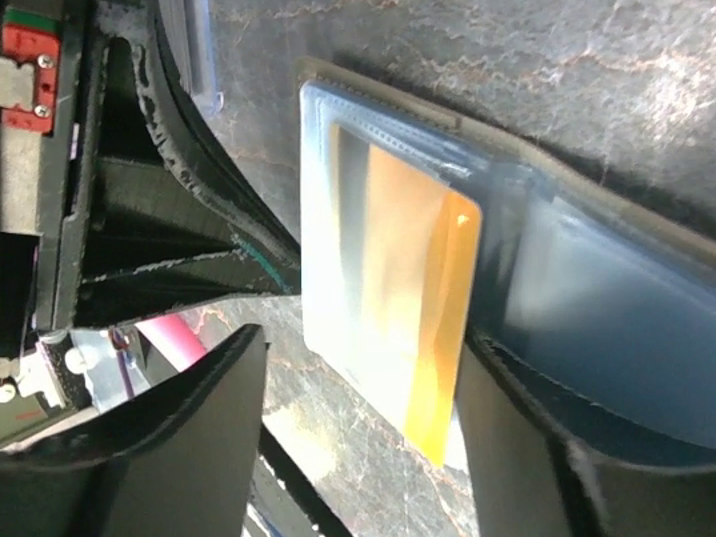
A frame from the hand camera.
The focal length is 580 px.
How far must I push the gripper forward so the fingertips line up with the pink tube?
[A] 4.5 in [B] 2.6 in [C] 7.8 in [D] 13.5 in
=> A
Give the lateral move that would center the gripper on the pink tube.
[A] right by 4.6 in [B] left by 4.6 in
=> B
